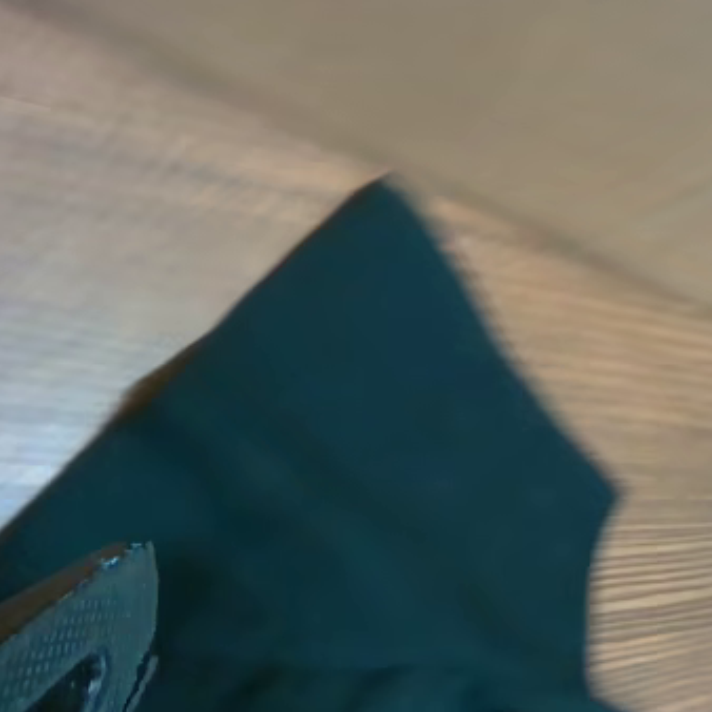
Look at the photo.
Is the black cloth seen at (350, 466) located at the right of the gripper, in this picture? No
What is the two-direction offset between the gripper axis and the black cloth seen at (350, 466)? Left 0.031 meters, then down 0.052 meters
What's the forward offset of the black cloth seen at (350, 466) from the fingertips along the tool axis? 0.097 meters
